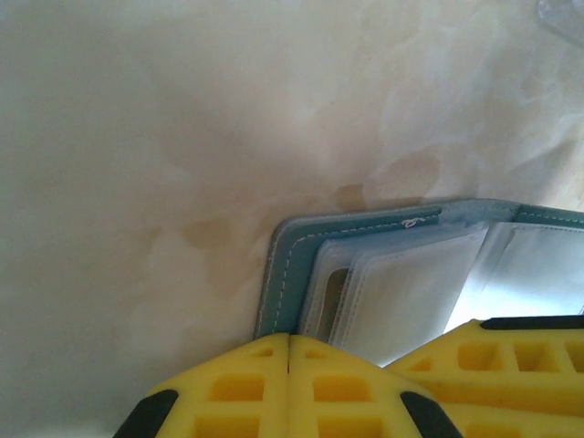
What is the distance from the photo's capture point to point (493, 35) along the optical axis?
0.091 metres

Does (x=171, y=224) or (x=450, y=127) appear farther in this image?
(x=450, y=127)

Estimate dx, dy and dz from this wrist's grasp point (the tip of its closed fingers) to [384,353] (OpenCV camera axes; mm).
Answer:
(30, 7, 18)

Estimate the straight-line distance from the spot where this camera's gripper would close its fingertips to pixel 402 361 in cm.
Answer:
3.0

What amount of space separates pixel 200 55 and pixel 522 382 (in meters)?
0.093

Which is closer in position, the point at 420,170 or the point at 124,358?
the point at 124,358

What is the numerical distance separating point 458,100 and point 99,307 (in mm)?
98

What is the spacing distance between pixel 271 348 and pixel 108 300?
0.122 ft

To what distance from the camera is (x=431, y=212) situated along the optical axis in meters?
0.107

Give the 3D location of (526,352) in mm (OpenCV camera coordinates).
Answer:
(60, 33, 89)

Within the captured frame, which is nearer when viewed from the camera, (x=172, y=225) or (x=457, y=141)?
(x=172, y=225)

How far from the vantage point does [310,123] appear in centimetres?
7.2

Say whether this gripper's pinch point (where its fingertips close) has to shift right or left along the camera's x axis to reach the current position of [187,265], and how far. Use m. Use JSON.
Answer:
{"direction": "left", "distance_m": 0.020}

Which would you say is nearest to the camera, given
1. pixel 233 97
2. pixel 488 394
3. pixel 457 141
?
pixel 233 97

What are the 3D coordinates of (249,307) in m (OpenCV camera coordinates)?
(-0.009, 0.020, 0.085)

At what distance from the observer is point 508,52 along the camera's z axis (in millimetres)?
98

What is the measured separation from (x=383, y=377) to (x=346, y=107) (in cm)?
5.5

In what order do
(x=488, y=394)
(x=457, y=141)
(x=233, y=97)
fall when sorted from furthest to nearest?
1. (x=457, y=141)
2. (x=488, y=394)
3. (x=233, y=97)

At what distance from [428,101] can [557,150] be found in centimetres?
9.7

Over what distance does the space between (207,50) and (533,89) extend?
0.363 feet

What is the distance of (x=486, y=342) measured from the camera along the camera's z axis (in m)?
0.092

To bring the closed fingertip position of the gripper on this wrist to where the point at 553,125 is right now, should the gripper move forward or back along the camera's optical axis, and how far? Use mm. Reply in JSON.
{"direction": "forward", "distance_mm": 41}

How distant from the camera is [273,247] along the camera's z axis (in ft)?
0.261

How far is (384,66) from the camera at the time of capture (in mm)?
76

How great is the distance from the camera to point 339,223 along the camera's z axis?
0.282 ft

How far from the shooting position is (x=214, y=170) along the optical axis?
64mm

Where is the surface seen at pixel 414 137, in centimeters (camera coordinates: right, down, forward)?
(3.3, -2.2, 9.2)
